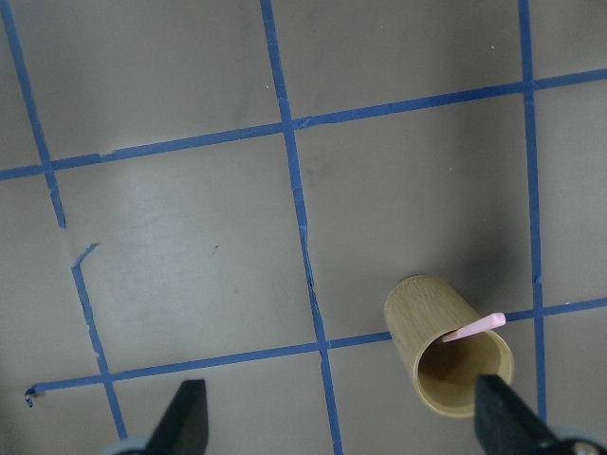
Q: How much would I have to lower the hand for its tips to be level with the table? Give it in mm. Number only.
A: 301
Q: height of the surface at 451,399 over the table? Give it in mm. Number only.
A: 109
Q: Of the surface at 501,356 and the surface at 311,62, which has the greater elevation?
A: surface at 501,356
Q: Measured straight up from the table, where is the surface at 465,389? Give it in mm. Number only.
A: 95
